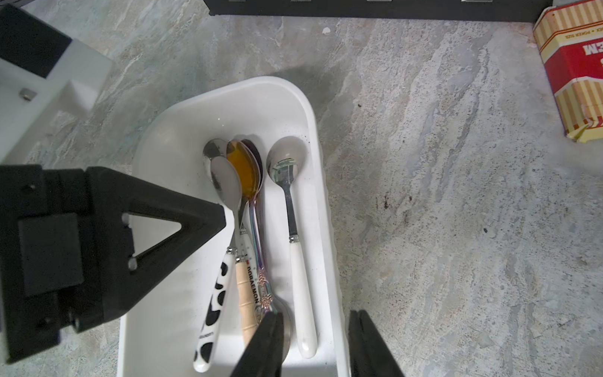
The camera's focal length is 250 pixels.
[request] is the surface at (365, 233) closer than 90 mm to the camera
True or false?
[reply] false
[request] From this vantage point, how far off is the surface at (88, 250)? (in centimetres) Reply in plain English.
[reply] Seen from the camera, the surface at (88, 250) lies at a depth of 12.9 cm.
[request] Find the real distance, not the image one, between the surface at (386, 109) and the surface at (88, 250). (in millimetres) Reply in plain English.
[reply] The estimated distance from the surface at (88, 250) to the surface at (386, 109) is 224 mm.
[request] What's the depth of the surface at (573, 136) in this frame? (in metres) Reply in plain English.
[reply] The surface at (573, 136) is at a depth of 0.173 m.
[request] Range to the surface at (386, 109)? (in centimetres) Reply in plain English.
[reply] Relative to the camera, the surface at (386, 109) sits at a depth of 22.1 cm.
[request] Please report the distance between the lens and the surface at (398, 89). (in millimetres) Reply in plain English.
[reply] From where the picture was taken, the surface at (398, 89) is about 221 mm away.
